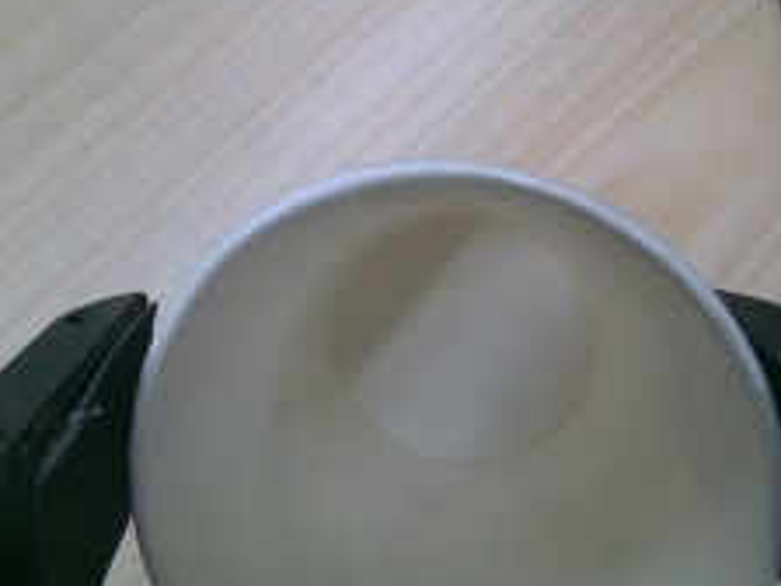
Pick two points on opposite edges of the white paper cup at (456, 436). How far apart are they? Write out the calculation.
Physical size ≈ 6.8 cm
Opposite edges: (137, 436), (779, 436)
Size in the image = 779 - 137 = 642 px
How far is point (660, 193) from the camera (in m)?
0.171
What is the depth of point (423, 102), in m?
0.173
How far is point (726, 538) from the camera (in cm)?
8.2
